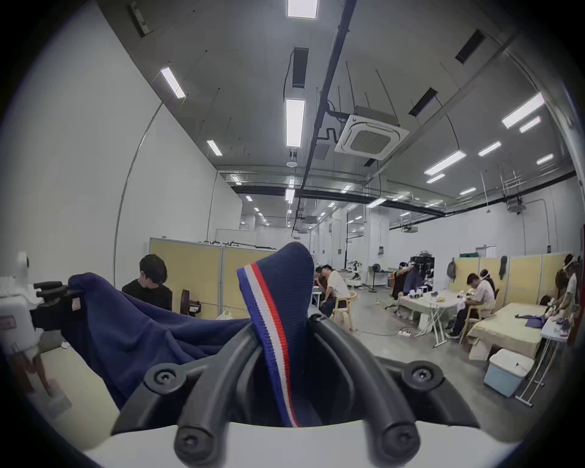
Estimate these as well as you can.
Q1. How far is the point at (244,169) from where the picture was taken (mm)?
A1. 7004 millimeters.

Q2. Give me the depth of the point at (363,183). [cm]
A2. 652.1 centimeters.

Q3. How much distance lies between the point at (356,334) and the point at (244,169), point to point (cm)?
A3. 712.5 centimeters.

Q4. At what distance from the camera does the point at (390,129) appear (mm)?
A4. 2092 millimeters.

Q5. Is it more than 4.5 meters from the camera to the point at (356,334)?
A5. No.

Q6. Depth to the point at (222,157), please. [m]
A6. 6.622 meters.

